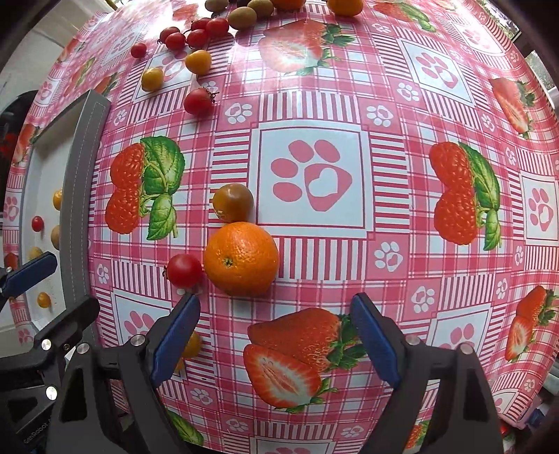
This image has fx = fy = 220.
How far is the small red cherry tomato at pixel (x=183, y=270) from where the picture was taken? -> ~11.6 centimeters
Let me know the depth of the brownish-green tomato at pixel (x=233, y=202). -> ~10.9 centimeters
Determine the distance from the small red cherry tomato at pixel (x=183, y=270) to the desk at pixel (x=401, y=115). -> ~17.6 centimeters
Using depth, how far is the brownish-green tomato at pixel (x=233, y=202) from the spot at pixel (x=135, y=322)? -> ~13.1 centimeters
am i right that the spot at pixel (x=135, y=322) is further from camera than the desk at pixel (x=401, y=115) -> yep
The spot at pixel (x=116, y=334) or the round orange citrus fruit at pixel (x=241, y=259): which one is farther away from the camera? -> the spot at pixel (x=116, y=334)
How far off is the spot at pixel (x=364, y=80) from whoever took this picture? -> ~11.6 centimeters
Give me the depth of the spot at pixel (x=195, y=204). -> ~13.2 centimeters
